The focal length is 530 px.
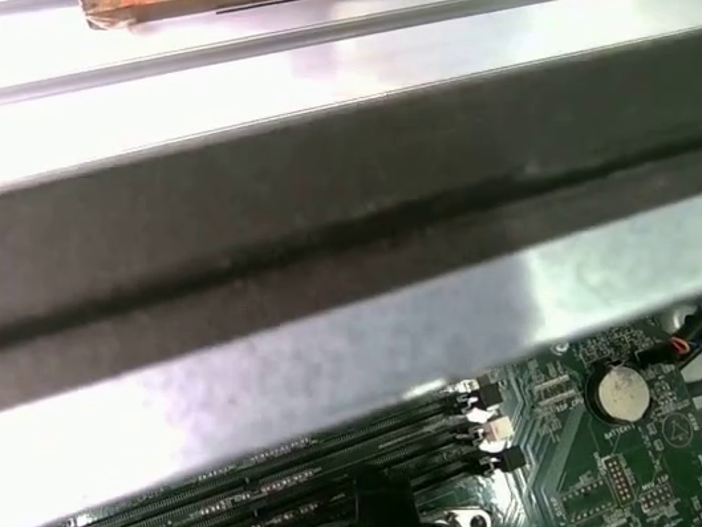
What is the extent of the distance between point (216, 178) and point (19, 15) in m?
0.247

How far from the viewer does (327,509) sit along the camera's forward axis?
16.4cm

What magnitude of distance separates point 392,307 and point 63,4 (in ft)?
0.826

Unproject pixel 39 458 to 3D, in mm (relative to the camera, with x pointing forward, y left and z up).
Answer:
(27, 17, -10)

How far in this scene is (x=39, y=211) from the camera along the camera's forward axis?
0.096ft

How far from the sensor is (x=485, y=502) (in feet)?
0.567

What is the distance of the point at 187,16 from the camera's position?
0.754 ft

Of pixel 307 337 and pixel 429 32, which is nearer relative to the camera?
pixel 307 337

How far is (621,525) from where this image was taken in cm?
17.7

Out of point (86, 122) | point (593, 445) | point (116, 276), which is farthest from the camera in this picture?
point (86, 122)

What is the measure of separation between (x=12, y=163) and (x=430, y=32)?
0.606 feet

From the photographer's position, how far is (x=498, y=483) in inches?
6.89

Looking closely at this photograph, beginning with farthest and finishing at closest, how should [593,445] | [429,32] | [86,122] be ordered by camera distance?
[429,32] → [86,122] → [593,445]

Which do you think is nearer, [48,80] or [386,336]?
[386,336]

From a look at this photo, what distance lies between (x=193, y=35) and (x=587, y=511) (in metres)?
0.242

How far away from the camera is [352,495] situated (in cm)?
16.6

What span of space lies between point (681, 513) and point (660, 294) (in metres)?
0.196

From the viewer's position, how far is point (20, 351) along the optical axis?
28mm

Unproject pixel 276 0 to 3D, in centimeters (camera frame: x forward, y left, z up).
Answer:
(23.8, 3.3, 11.7)

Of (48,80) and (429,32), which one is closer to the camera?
(48,80)

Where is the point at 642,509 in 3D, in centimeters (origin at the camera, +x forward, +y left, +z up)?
(18.0, -10.3, -8.7)

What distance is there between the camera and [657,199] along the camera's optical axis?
3.7cm

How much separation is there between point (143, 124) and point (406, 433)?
0.158 m
